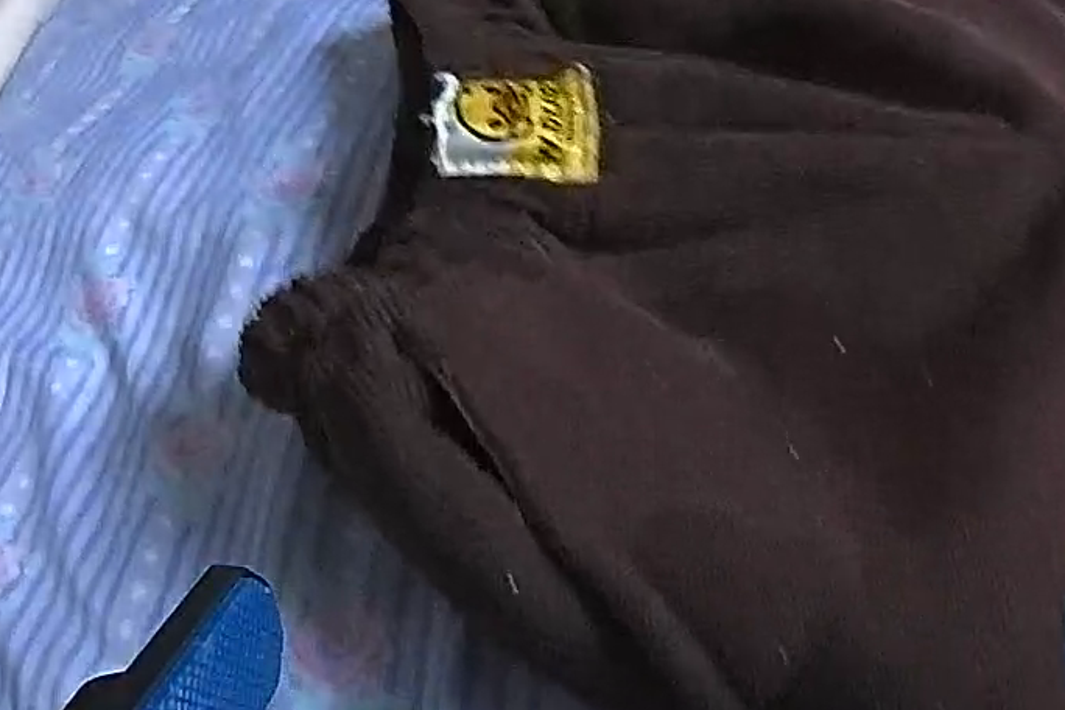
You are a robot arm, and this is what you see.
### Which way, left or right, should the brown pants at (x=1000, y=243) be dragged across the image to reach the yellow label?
Left

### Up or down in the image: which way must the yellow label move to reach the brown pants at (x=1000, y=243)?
Down

